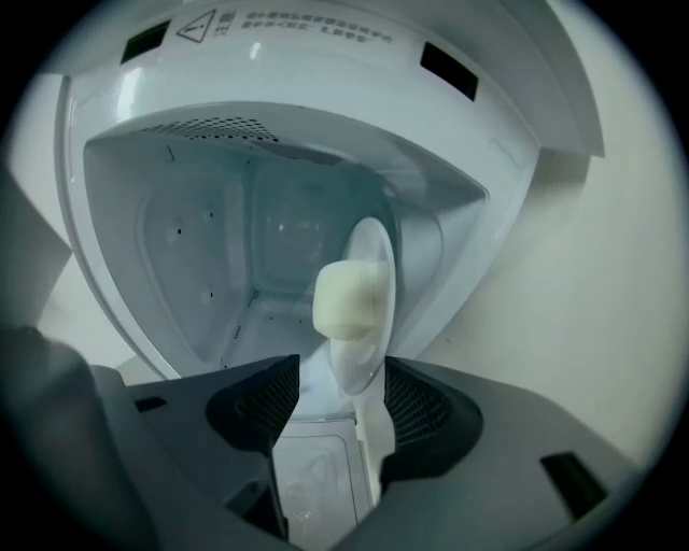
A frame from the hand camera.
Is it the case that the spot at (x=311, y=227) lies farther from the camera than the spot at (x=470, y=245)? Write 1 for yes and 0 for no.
1
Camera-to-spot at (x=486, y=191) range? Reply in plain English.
The distance between the lens and the spot at (x=486, y=191) is 0.052m.
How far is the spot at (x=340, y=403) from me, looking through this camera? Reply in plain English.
The spot at (x=340, y=403) has a depth from the camera of 0.205m.
